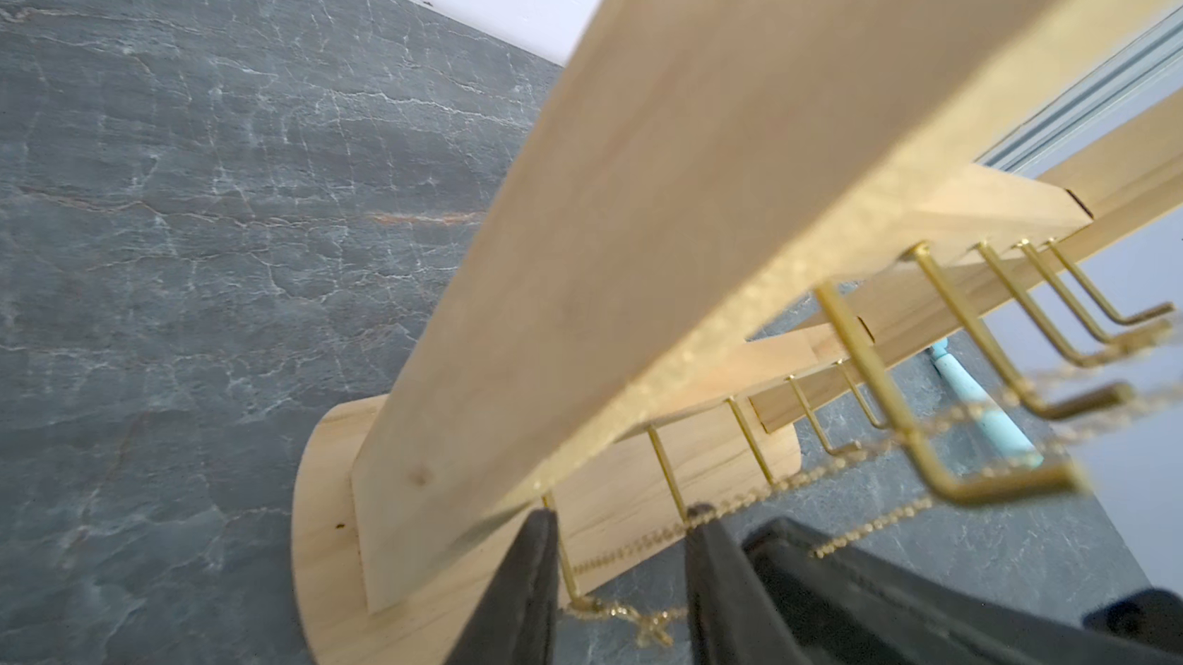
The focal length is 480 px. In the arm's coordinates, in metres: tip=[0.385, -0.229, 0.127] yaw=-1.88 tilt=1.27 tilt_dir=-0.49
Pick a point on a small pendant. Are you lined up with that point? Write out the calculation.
Small pendant: at (651, 631)
Going straight down, the gripper lands at: (460, 615)
Error right in the picture ≈ 0.080 m
Error up in the picture ≈ 0.002 m
Picture right, in the arm's axes = (cos(yaw), sin(yaw)) = (cos(-1.88), sin(-1.88)) = (-0.304, -0.953)
Picture up, in the arm's axes = (-sin(yaw), cos(yaw)) = (0.953, -0.304)
Move = error right · picture right + error up · picture up = 0.080 · (-0.304, -0.953) + 0.002 · (0.953, -0.304) = (-0.022, -0.077) m
Target = tip + move = (0.385, -0.229) + (-0.022, -0.077) = (0.363, -0.306) m
Distance to move = √((-0.022)² + (-0.077)²) = 0.080 m
Lined up (within 0.02 m)? 0.080 ≥ 0.02, so no
